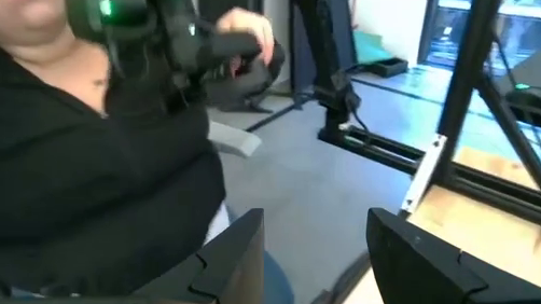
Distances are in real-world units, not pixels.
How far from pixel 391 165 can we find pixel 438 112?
91.78 inches

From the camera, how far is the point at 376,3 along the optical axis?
3.538m

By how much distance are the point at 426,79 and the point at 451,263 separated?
3.713 meters

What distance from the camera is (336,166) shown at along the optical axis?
86.35 inches

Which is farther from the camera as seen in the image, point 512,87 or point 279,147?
point 279,147

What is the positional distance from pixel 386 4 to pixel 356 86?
98.7cm

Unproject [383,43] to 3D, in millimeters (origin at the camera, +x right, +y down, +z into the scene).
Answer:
(1206, -1155, 3696)

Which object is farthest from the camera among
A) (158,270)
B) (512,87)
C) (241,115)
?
(241,115)

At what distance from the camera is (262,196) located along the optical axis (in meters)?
1.969

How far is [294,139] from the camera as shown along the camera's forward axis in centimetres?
250.5

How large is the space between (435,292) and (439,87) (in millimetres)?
3538

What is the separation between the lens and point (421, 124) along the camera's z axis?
2.597m

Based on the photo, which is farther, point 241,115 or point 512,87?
point 241,115

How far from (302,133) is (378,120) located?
625mm

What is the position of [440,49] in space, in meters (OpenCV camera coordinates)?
(1.740, -1.054, 3.505)

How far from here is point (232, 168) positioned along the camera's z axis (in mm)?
2224

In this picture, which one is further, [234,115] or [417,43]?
[417,43]

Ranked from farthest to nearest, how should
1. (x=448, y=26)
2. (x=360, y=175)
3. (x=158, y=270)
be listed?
(x=448, y=26) → (x=360, y=175) → (x=158, y=270)

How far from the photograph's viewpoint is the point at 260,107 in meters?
3.005

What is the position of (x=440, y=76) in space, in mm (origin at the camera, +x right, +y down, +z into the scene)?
(1699, -759, 3416)

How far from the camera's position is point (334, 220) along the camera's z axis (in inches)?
70.41

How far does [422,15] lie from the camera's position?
3.402 metres

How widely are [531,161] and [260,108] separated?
8.265ft
